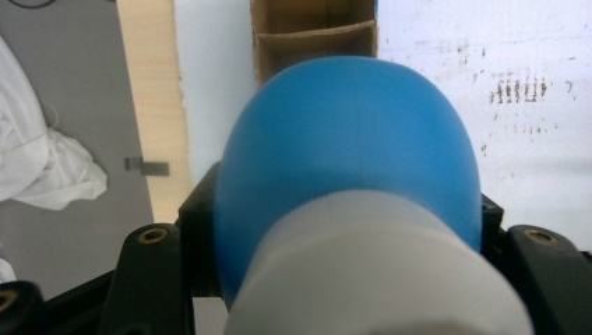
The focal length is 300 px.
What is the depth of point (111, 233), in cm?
120.7
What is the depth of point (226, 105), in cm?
42.5
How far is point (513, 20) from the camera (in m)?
0.381
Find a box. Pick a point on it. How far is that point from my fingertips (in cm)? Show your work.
Where the fingertips would meet: pixel (322, 187), depth: about 11.4 cm
Box: pixel (307, 39), depth: about 25.1 cm
Forward = object depth - fingertip depth = 25.1 - 11.4 = 13.7 cm
Right of the fingertips: about 0.0 cm
Down from the fingertips: about -11.4 cm
Total distance = sqrt(forward^2 + right^2 + down^2) = sqrt(13.7^2 + 0.0^2 + (-11.4)^2) = 17.8 cm
